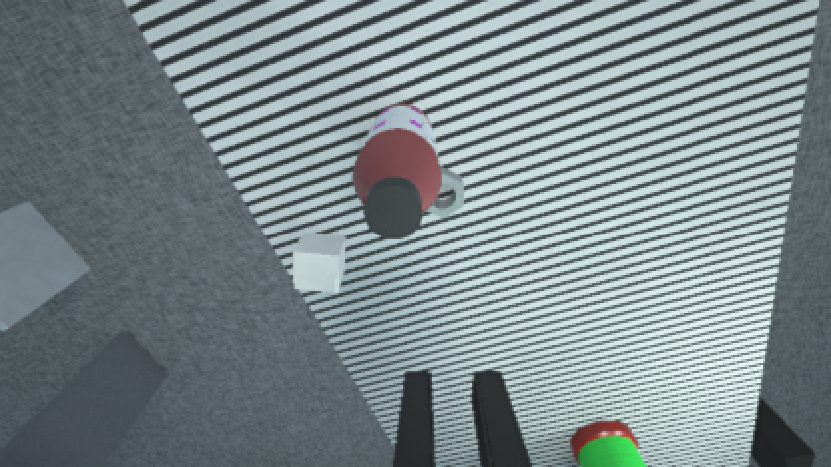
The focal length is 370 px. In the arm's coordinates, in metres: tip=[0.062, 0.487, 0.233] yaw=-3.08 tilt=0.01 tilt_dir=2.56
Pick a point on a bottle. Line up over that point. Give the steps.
Bottle: at (399, 160)
Spot straight below the gripper: (427, 158)
Gap right in the image ≈ -0.020 m
Gap up in the image ≈ 0.039 m
Image right, in the arm's axes = (cos(yaw), sin(yaw)) = (cos(-3.08), sin(-3.08)) = (-0.998, -0.062)
Image up, in the arm's axes = (-sin(yaw), cos(yaw)) = (0.062, -0.998)
Move = gap right · image right + gap up · image up = -0.020 · (-0.998, -0.062) + 0.039 · (0.062, -0.998) = (0.022, -0.038) m
Target = tip + move = (0.062, 0.487) + (0.022, -0.038) = (0.084, 0.449) m
Length of the move = √(0.022² + (-0.038)²) = 0.044 m
Lined up before the move (within 0.02 m)? 0.044 ≥ 0.02, so no
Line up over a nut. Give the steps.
Nut: at (453, 198)
Spot straight below the gripper: (427, 158)
Gap right in the image ≈ 0.025 m
Gap up in the image ≈ -0.035 m
Image right, in the arm's axes = (cos(yaw), sin(yaw)) = (cos(-3.08), sin(-3.08)) = (-0.998, -0.062)
Image up, in the arm's axes = (-sin(yaw), cos(yaw)) = (0.062, -0.998)
Move = gap right · image right + gap up · image up = 0.025 · (-0.998, -0.062) + (-0.035) · (0.062, -0.998) = (-0.027, 0.033) m
Target = tip + move = (0.062, 0.487) + (-0.027, 0.033) = (0.035, 0.520) m
Length of the move = √((-0.027)² + 0.033²) = 0.043 m
Lined up before the move (within 0.02 m)? 0.043 ≥ 0.02, so no
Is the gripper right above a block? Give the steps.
Block: at (319, 262)
Spot straight below the gripper: (427, 158)
Gap right in the image ≈ -0.100 m
Gap up in the image ≈ -0.084 m
Image right, in the arm's axes = (cos(yaw), sin(yaw)) = (cos(-3.08), sin(-3.08)) = (-0.998, -0.062)
Image up, in the arm's axes = (-sin(yaw), cos(yaw)) = (0.062, -0.998)
Move = gap right · image right + gap up · image up = -0.100 · (-0.998, -0.062) + (-0.084) · (0.062, -0.998) = (0.095, 0.090) m
Target = tip + move = (0.062, 0.487) + (0.095, 0.090) = (0.157, 0.577) m
Length of the move = √(0.095² + 0.090²) = 0.131 m
Lined up (within 0.02 m)? 0.131 ≥ 0.02, so no
